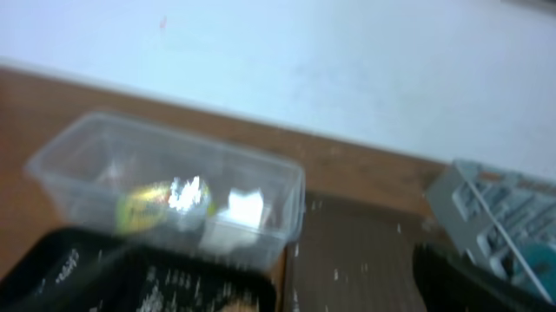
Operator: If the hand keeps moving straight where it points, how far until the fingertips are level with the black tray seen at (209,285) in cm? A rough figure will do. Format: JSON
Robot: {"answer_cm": 17}
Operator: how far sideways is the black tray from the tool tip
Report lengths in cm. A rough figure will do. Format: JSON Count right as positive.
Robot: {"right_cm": -9}
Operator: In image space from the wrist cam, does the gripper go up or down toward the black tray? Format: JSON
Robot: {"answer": "down"}
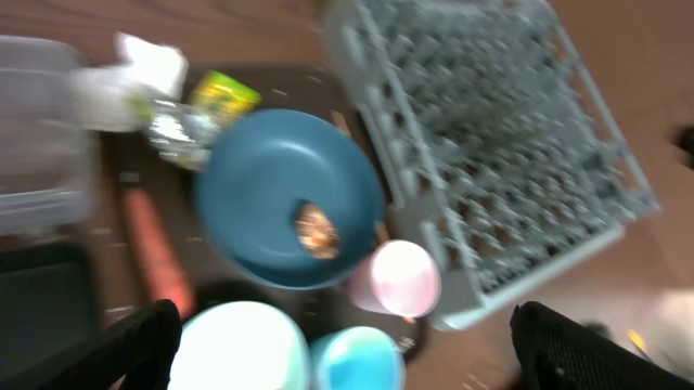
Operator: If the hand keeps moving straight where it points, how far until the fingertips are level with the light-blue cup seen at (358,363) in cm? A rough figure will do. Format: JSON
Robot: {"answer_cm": 16}
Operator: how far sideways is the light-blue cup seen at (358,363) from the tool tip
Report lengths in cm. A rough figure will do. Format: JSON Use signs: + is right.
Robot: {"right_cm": 1}
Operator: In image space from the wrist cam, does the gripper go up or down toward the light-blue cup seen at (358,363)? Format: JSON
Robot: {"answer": "down"}
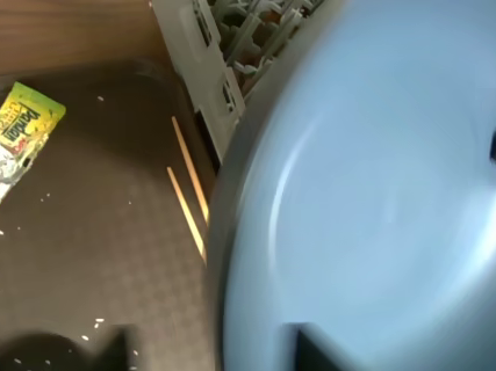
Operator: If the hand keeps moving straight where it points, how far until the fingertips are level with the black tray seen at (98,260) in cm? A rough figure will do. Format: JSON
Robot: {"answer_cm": 24}
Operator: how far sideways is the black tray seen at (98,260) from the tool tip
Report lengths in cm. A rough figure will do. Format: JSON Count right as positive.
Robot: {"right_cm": -11}
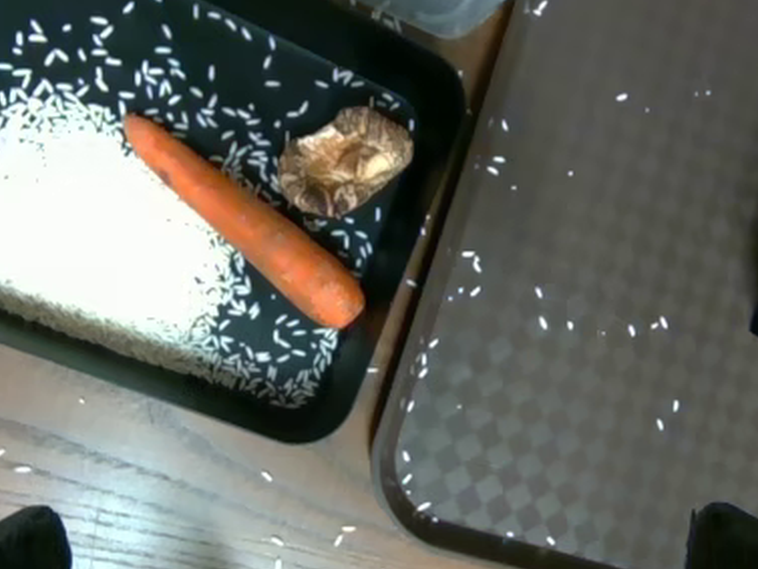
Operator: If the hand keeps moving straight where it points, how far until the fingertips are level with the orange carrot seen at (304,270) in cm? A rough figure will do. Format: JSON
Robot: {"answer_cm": 20}
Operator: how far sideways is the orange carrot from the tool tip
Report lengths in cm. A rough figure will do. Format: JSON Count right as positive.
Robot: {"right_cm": -3}
